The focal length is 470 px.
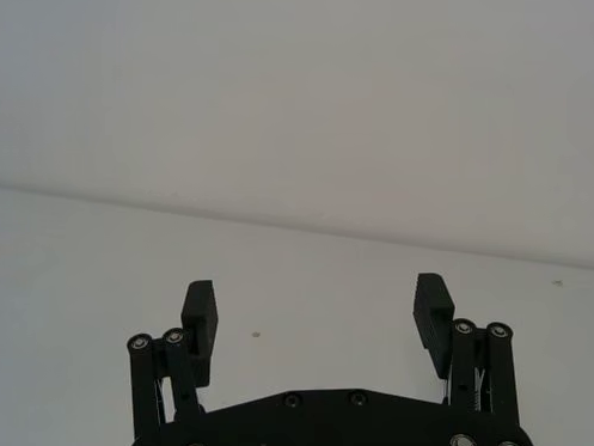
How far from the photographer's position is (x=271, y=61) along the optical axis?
418mm

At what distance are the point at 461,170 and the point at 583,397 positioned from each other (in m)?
0.203

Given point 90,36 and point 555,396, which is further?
point 90,36

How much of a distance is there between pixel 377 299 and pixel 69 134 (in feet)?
1.278

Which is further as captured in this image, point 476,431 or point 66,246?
point 66,246

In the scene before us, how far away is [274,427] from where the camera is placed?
0.108m

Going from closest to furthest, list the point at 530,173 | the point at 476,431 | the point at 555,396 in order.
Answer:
the point at 476,431 < the point at 555,396 < the point at 530,173

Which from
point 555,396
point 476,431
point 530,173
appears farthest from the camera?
point 530,173

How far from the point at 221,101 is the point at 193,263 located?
6.22 inches

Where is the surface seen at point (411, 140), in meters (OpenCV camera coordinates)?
(0.101, -0.072, 0.414)

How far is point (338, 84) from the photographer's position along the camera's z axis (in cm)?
41.0

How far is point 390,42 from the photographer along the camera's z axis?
37.9cm

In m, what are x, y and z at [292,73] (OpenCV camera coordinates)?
(-0.004, -0.132, 0.417)

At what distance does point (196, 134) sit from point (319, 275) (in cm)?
19.7

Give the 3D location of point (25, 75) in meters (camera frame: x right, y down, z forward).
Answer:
(-0.287, -0.156, 0.496)

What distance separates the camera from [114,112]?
1.641ft

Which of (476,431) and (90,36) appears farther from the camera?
(90,36)

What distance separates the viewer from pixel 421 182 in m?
0.428

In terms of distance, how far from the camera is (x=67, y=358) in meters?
0.320

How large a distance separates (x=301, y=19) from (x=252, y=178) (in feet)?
0.532

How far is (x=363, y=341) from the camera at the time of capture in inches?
13.06

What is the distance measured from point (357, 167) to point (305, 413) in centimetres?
34.8

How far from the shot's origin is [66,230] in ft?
1.536
